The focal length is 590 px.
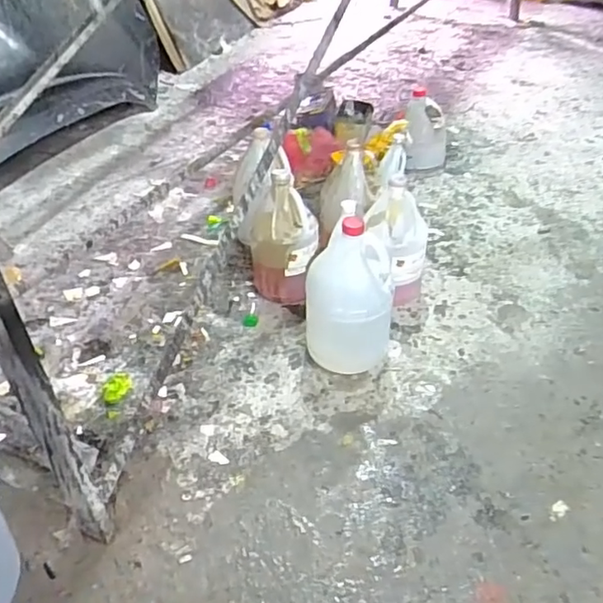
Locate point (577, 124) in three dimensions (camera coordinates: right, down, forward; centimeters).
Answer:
(101.2, -64.6, 215.8)

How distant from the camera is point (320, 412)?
3.684 ft

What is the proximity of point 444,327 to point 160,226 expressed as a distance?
853 millimetres

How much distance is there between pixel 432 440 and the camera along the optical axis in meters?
1.07

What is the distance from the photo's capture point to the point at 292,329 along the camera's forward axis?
1305 mm

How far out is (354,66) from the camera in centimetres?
272.2

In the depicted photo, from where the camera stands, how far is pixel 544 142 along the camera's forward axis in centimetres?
202.6

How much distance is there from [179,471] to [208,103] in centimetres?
178.2

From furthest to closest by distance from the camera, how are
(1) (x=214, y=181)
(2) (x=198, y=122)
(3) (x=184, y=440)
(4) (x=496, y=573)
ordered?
(2) (x=198, y=122), (1) (x=214, y=181), (3) (x=184, y=440), (4) (x=496, y=573)

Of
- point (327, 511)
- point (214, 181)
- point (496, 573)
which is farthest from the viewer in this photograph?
point (214, 181)

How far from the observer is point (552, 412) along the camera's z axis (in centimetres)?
109.8

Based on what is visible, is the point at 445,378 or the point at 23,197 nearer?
the point at 445,378

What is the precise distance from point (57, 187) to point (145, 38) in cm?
80.0

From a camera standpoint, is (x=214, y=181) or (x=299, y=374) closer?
(x=299, y=374)

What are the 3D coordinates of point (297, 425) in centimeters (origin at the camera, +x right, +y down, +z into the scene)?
(-0.8, 23.4, 110.1)

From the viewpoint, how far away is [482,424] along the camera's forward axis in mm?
1094

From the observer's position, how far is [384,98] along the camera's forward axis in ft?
8.01

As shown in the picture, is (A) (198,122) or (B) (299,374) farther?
(A) (198,122)

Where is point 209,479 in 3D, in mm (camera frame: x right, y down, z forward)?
(-160, 312, 1017)

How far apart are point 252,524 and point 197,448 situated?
193 mm

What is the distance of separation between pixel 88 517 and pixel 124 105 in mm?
1857

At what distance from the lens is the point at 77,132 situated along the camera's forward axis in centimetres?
222.3

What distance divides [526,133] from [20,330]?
6.238ft
